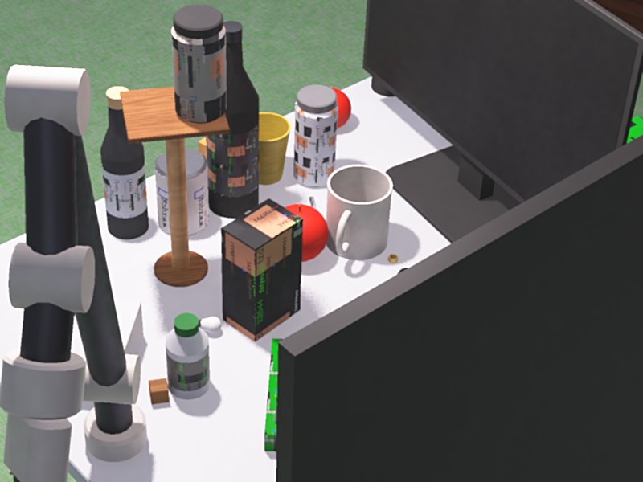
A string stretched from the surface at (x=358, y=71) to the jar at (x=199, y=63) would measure 207 cm.
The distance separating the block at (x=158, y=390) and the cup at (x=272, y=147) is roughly 47 cm.
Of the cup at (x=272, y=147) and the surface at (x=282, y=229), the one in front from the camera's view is the surface at (x=282, y=229).
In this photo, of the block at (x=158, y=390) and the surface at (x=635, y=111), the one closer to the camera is the block at (x=158, y=390).
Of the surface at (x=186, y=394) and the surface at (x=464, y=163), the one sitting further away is the surface at (x=464, y=163).
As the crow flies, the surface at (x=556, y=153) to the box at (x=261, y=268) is 43 cm.
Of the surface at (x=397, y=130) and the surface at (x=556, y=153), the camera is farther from the surface at (x=397, y=130).
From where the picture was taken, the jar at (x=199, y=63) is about 157 cm away.
